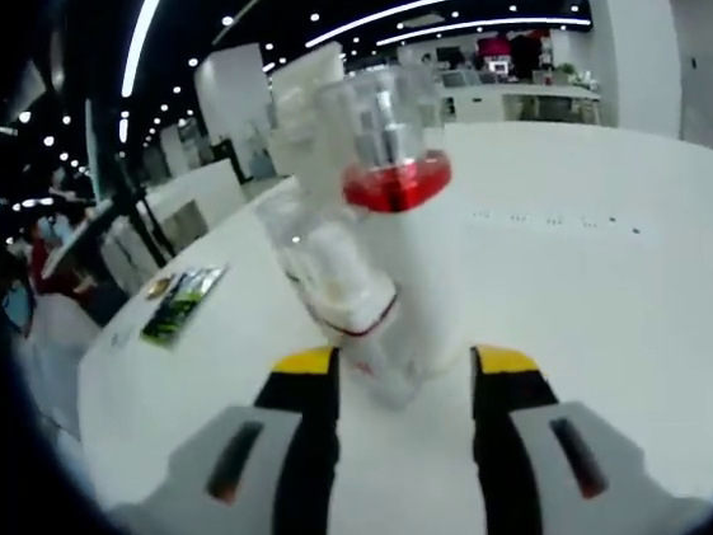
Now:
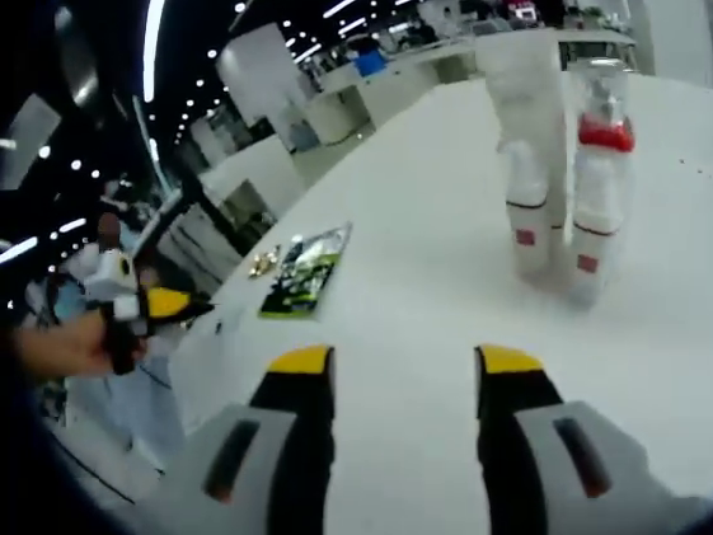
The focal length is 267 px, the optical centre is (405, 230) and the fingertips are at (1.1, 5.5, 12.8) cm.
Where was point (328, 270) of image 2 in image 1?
[191, 306]
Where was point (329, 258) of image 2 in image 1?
[195, 296]
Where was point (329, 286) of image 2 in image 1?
[189, 321]
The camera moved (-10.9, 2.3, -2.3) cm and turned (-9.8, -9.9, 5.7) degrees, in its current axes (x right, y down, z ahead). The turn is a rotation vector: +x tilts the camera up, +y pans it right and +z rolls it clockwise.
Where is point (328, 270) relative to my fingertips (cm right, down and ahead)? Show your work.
Match in image 1: (191, 306)
Lens distortion: too large to triangulate
Depth ≈ 31.8 cm
Right of the camera ≈ -9.6 cm
Down from the camera ≈ 4.8 cm
From the fingertips = (right, down, depth) - fingertips = (-9.6, 4.8, 31.8) - (1.1, 5.5, 12.8) = (-10.7, -0.7, 19.0) cm
Would the fingertips close on that exact spot? no
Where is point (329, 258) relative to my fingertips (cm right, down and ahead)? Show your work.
Match in image 1: (195, 296)
Lens distortion: too large to triangulate
Depth ≈ 33.5 cm
Right of the camera ≈ -9.9 cm
Down from the camera ≈ 3.6 cm
From the fingertips = (right, down, depth) - fingertips = (-9.9, 3.6, 33.5) - (1.1, 5.5, 12.8) = (-11.0, -1.9, 20.7) cm
Would the fingertips close on that exact spot? no
